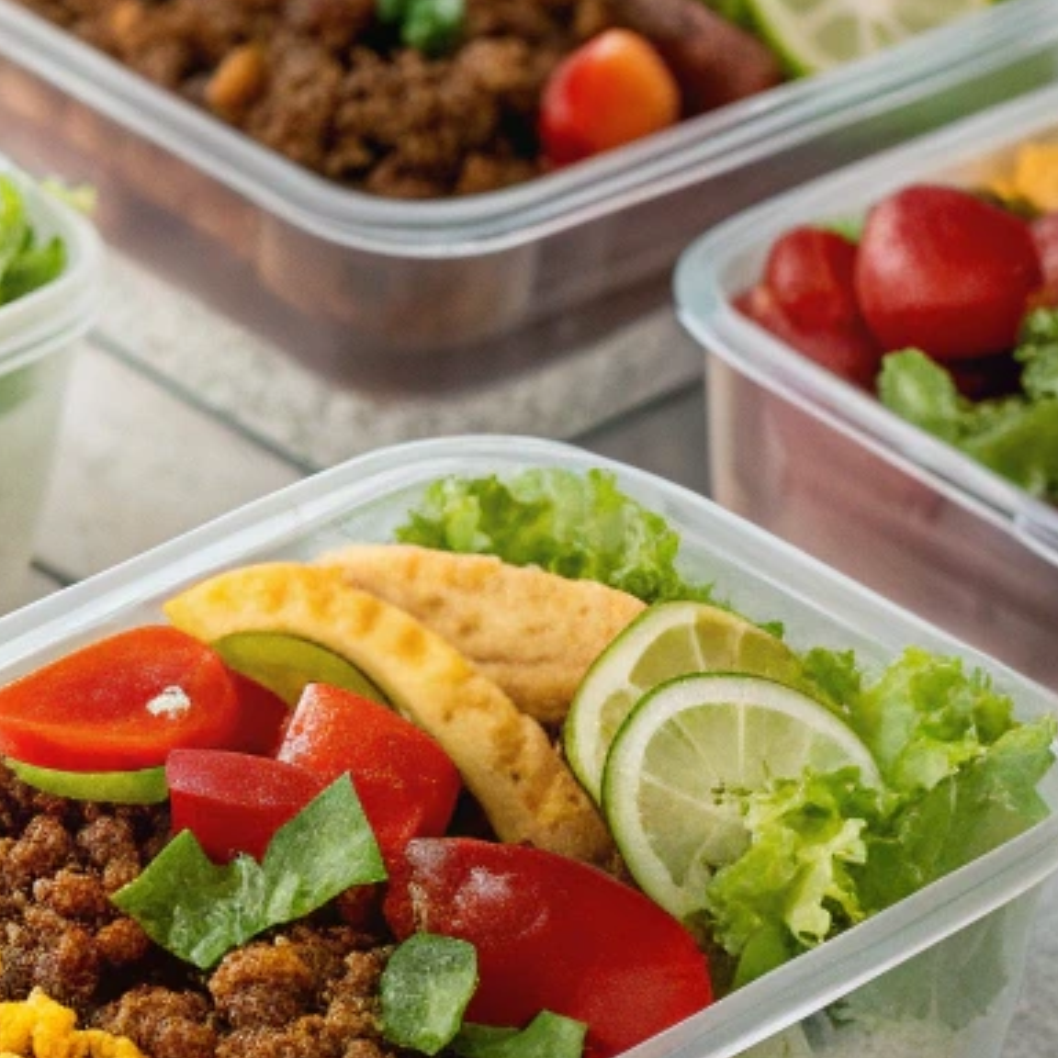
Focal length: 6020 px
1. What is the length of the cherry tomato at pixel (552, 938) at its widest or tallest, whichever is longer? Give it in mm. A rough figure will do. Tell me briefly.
Estimated 45 millimeters.
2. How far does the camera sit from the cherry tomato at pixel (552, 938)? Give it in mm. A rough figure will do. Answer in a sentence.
The cherry tomato at pixel (552, 938) sits about 786 millimeters away.
